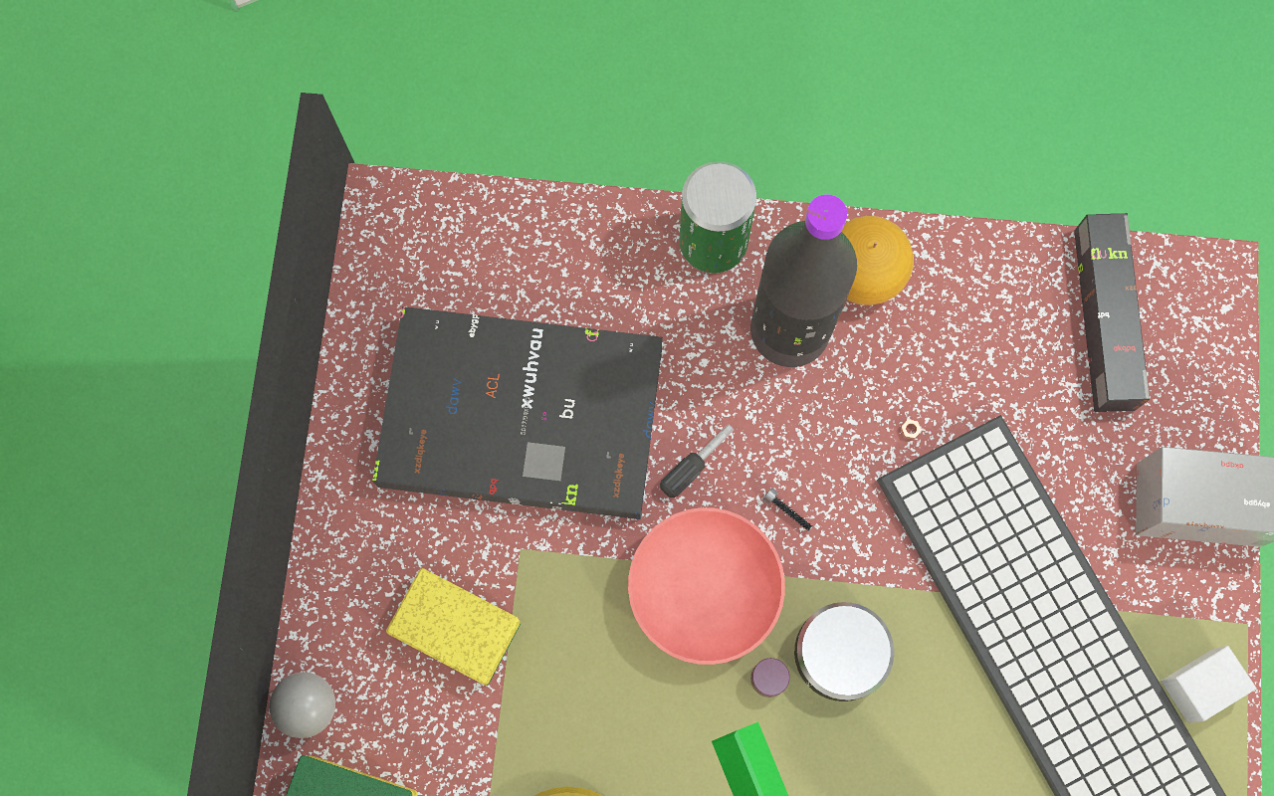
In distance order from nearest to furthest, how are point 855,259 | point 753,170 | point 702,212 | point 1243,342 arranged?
point 855,259
point 702,212
point 1243,342
point 753,170

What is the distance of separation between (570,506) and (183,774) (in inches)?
37.91

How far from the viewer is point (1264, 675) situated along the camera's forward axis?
6.806ft

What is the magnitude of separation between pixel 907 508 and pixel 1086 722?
0.241 metres

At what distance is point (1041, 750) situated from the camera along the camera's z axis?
132.8cm

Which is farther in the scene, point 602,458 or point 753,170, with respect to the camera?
point 753,170

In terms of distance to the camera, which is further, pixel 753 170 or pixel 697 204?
pixel 753 170

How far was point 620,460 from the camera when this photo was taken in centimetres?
137.8

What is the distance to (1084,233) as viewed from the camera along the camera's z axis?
1428mm

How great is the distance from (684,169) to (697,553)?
1.002m

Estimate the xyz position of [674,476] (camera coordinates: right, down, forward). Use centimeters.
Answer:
(3.4, 7.1, 138.5)

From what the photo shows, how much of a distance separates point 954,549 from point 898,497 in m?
0.068

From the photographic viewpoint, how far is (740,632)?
1.357 m

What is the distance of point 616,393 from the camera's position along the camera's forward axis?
139.4cm

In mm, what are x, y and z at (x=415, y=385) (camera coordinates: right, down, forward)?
(-203, -11, 1397)

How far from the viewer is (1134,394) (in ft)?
4.514

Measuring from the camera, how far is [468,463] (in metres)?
1.379
